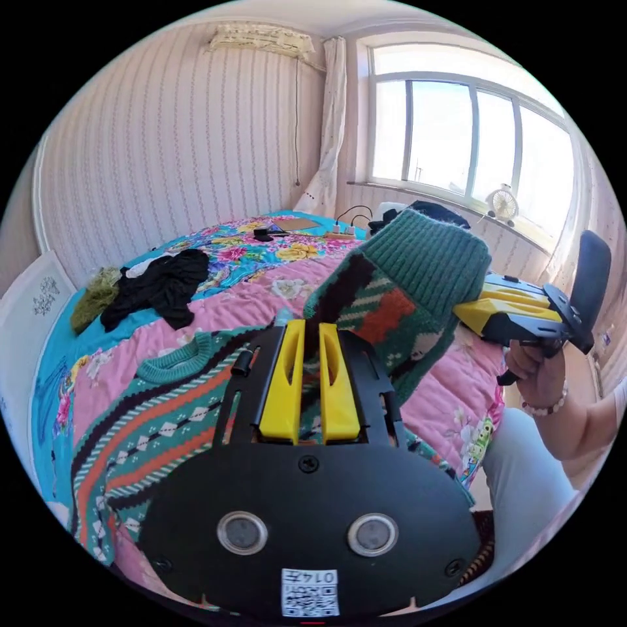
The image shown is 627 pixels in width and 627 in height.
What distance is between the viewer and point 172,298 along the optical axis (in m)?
0.552

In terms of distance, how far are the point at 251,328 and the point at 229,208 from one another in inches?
58.01

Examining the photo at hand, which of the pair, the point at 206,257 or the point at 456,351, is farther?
the point at 206,257

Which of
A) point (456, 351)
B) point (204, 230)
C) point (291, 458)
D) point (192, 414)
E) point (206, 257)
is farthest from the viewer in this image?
point (204, 230)

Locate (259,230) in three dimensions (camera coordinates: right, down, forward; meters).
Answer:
(-0.354, -0.553, 1.030)

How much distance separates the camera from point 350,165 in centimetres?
144.6

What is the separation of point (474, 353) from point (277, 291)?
25.32 inches

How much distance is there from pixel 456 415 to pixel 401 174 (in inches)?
76.84

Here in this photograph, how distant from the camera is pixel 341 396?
2.89 inches

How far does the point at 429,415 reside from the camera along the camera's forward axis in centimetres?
30.4

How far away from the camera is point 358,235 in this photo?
3.515ft

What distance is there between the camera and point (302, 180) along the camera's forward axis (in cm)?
157.5

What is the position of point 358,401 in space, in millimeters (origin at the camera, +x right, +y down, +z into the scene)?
(17, 34, 70)

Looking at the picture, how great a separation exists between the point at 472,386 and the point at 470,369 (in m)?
0.057

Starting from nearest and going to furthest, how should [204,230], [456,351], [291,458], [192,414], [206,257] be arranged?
1. [291,458]
2. [192,414]
3. [456,351]
4. [206,257]
5. [204,230]

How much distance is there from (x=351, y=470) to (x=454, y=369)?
0.485 m

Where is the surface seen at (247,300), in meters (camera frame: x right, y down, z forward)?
(-0.215, -0.060, 0.548)

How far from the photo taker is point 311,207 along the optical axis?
1.624 metres

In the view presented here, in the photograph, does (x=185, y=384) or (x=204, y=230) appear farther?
(x=204, y=230)

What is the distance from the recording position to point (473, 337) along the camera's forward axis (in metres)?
0.459

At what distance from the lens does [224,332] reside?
0.410 meters

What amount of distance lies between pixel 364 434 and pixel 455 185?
193.8 centimetres

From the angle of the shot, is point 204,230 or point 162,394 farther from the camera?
point 204,230
